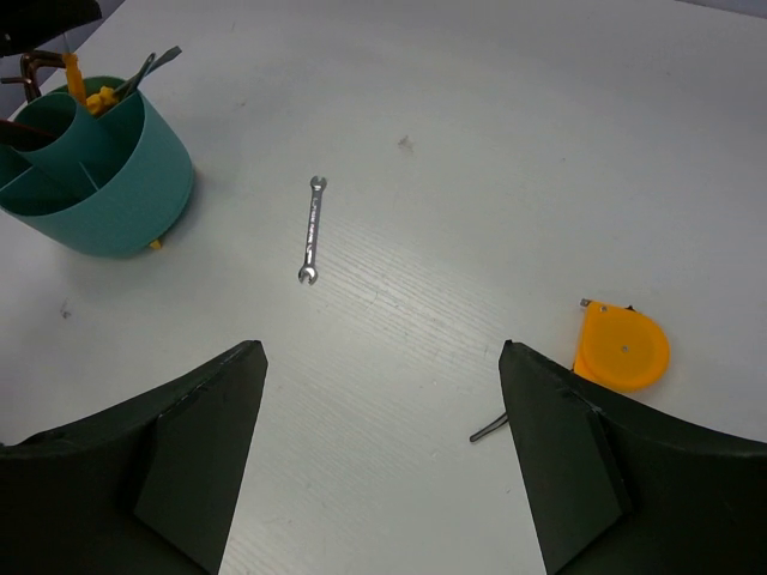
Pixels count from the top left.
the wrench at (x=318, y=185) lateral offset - 5.9 cm left
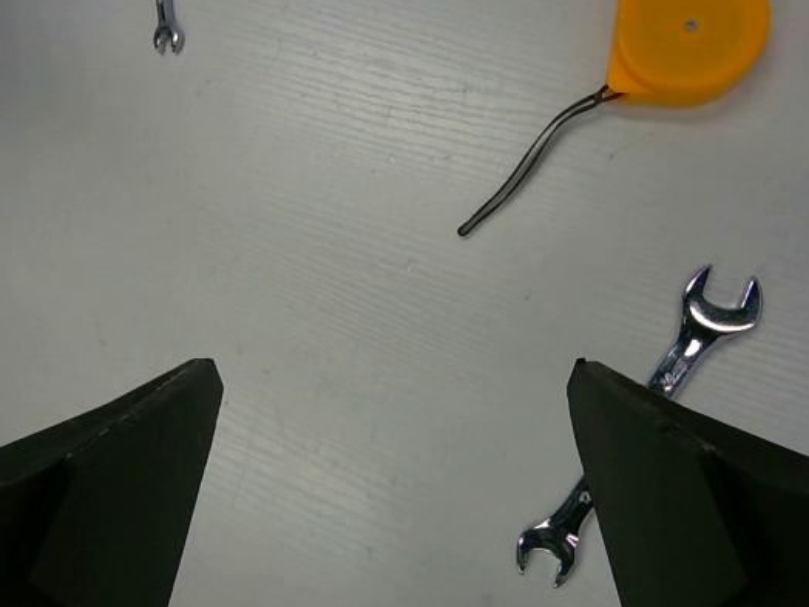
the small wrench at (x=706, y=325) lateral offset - 12.5 cm right
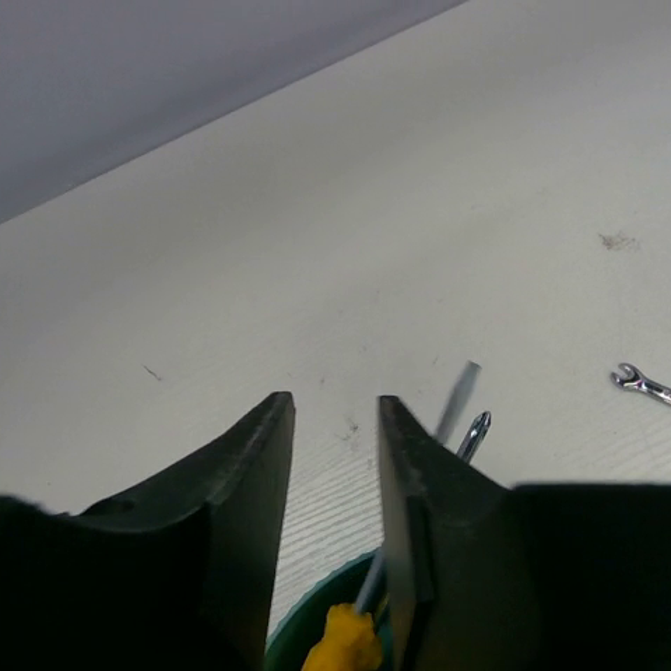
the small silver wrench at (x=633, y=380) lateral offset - 15.4 cm right
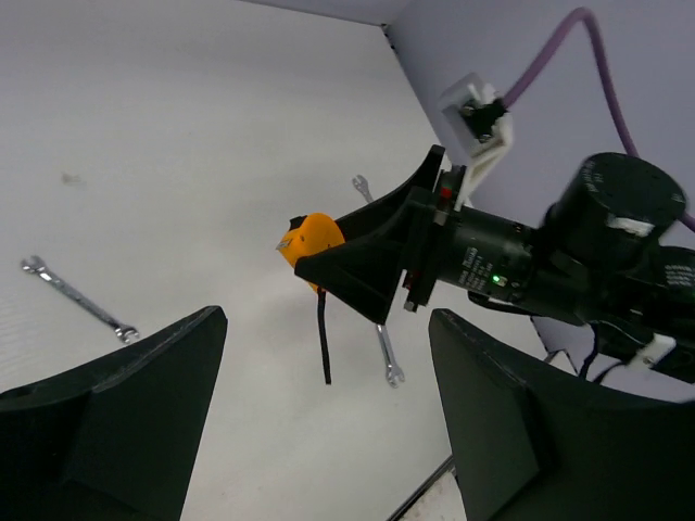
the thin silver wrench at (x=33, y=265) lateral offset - 25.1 cm left
